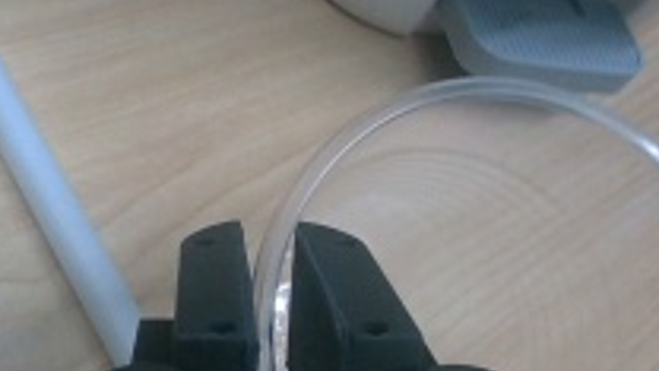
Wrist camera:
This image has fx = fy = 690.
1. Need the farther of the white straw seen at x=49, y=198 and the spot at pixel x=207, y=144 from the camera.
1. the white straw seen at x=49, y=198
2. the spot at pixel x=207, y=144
2. the spot at pixel x=207, y=144
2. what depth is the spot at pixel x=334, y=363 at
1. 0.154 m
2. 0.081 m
2. 0.081 m
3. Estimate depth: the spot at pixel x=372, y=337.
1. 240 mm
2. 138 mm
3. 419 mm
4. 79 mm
4. 79 mm
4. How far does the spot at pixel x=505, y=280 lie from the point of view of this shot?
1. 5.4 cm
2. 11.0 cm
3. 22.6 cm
3. 22.6 cm
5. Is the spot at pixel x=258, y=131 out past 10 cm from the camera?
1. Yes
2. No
1. Yes
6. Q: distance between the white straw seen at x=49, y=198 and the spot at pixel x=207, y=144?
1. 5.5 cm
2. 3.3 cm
1. 5.5 cm
